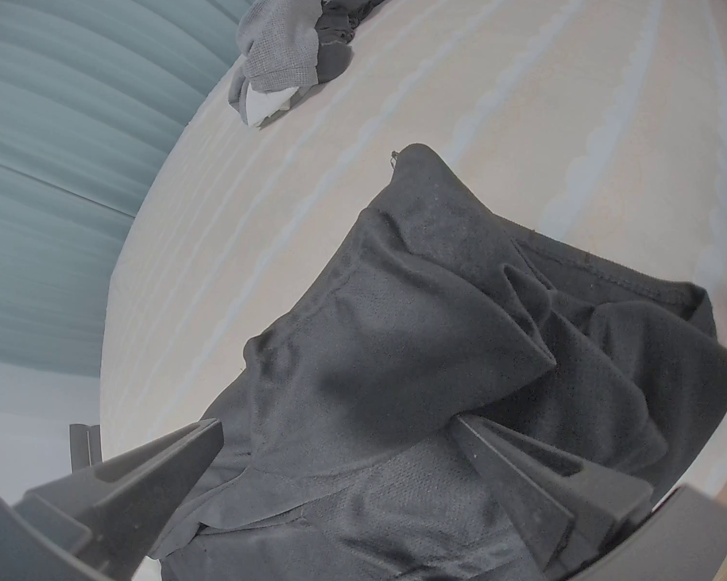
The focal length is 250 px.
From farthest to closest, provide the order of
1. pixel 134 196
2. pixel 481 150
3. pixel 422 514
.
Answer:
pixel 134 196 → pixel 481 150 → pixel 422 514

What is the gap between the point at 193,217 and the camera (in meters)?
0.34

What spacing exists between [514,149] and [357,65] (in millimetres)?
219

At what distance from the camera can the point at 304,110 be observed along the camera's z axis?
9.79 inches

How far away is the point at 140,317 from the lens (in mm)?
387

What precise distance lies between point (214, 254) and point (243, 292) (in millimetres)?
94

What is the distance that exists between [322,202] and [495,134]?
129mm

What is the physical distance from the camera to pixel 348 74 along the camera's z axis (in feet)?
0.75

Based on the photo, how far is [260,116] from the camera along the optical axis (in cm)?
26.4

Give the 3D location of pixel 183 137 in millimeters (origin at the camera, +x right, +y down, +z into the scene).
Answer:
(-677, -602, 726)

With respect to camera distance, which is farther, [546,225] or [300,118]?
[300,118]

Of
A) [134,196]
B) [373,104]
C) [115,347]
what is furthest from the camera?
[134,196]

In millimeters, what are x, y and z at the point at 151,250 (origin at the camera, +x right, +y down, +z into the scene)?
(-491, -98, 459)

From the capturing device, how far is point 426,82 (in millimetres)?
168

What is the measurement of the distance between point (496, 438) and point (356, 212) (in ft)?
0.49

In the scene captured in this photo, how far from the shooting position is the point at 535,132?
0.12 meters

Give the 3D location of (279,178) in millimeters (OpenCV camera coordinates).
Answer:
(-82, -113, 229)

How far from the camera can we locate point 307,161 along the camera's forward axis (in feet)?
0.70

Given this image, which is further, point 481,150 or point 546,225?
point 481,150

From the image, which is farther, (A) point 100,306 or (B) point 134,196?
(A) point 100,306

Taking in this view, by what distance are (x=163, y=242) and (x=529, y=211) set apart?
1.894 feet

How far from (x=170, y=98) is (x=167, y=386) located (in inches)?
55.23

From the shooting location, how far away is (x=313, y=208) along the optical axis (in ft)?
0.62
